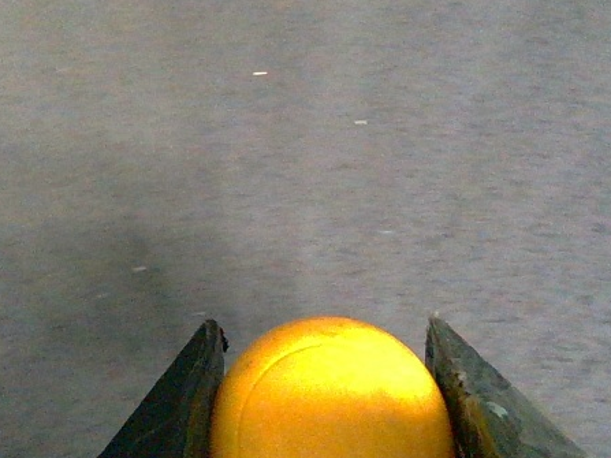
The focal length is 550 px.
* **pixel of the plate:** no plate in this image
* **the speckled grey table at (271, 134) z distance from camera (cm):** 34
* **the point at (414, 156) distance to camera (cm):** 33
